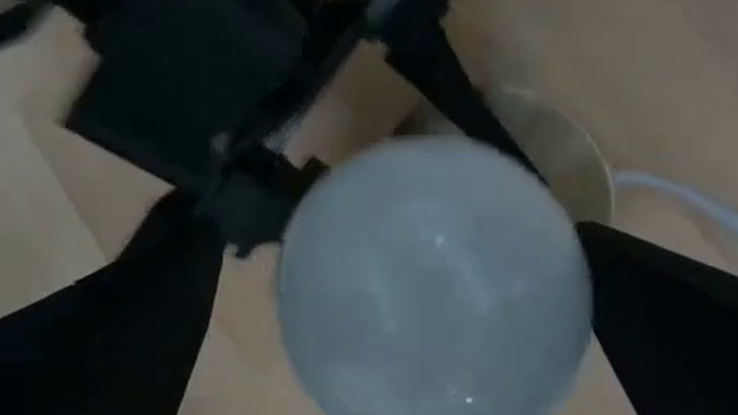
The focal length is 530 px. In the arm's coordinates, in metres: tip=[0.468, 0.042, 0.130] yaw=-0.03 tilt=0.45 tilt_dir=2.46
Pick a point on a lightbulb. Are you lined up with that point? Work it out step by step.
Lightbulb: at (437, 299)
Where the gripper would land: (477, 158)
Gap right in the picture ≈ 0.011 m, ignoring height (the point only appears left of the landing spot because of the viewpoint)
Gap up in the picture ≈ -0.006 m
Picture right, in the arm's axes = (cos(yaw), sin(yaw)) = (cos(-0.03), sin(-0.03)) = (1.000, -0.030)
Picture up, in the arm's axes = (-sin(yaw), cos(yaw)) = (0.030, 1.000)
Move = gap right × picture right + gap up × picture up = 0.011 × (1.000, -0.030) + (-0.006) × (0.030, 1.000) = (0.011, -0.006) m
Target = tip + move = (0.468, 0.042) + (0.011, -0.006) = (0.479, 0.036) m
Length of the move = √(0.011² + (-0.006)²) = 0.013 m
Lined up (within 0.02 m)? 0.013 < 0.02, so yes
